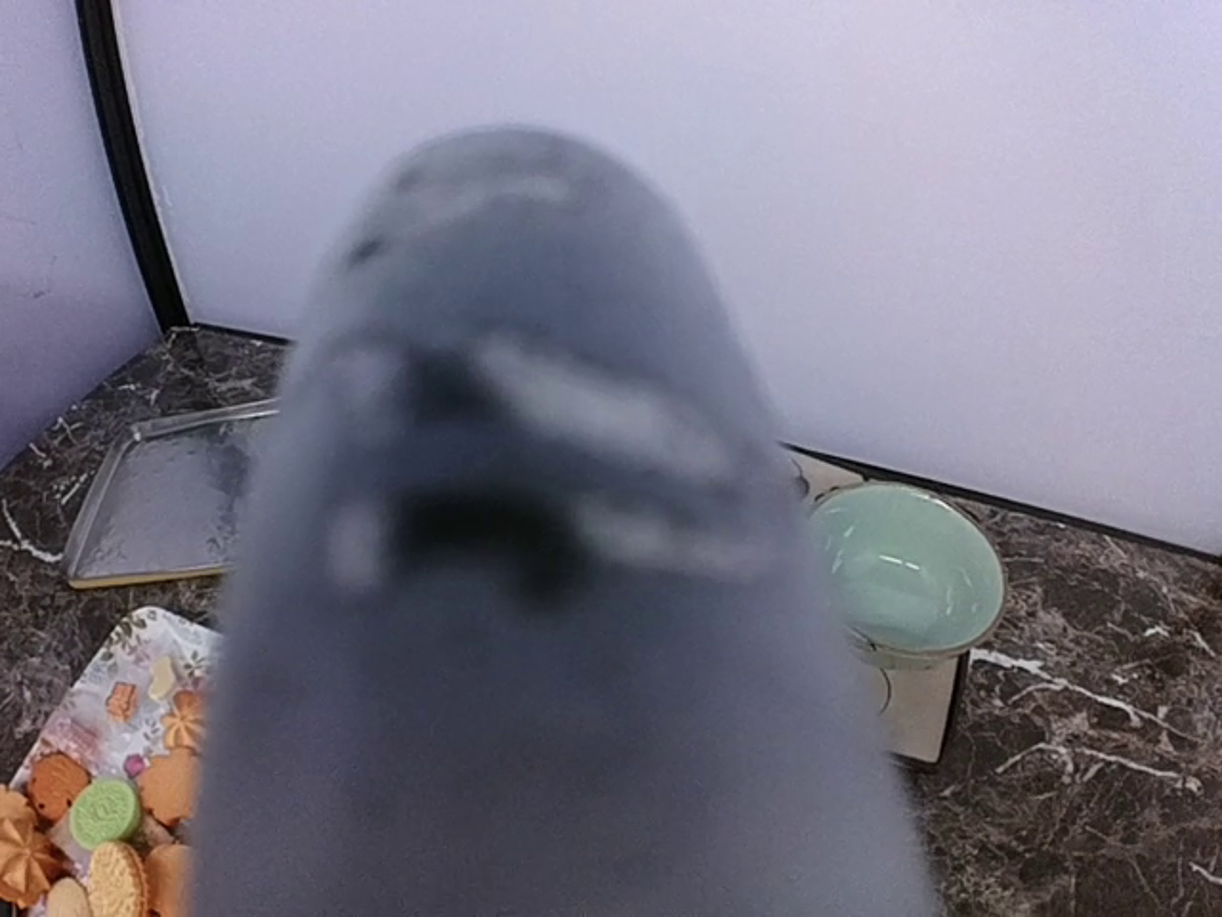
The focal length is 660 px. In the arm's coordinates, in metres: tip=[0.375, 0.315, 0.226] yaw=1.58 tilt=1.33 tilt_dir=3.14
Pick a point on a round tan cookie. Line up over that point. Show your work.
Round tan cookie: at (117, 874)
Where the gripper would land: below the picture
Offset right in the picture ~ -0.213 m
Offset up in the picture ~ -0.003 m
Picture right, in the arm's axes = (cos(yaw), sin(yaw)) = (cos(1.58), sin(1.58)) = (-0.009, 1.000)
Picture up, in the arm's axes = (-sin(yaw), cos(yaw)) = (-1.000, -0.009)
Move = offset right * picture right + offset up * picture up = -0.213 * (-0.009, 1.000) + (-0.003) * (-1.000, -0.009) = (0.005, -0.213) m
New position = tip + move = (0.375, 0.315) + (0.005, -0.213) = (0.380, 0.102) m
Distance to move = sqrt(0.005**2 + (-0.213)**2) = 0.213 m
Lined up before the move (within 0.02 m)? 0.213 >= 0.02, so no
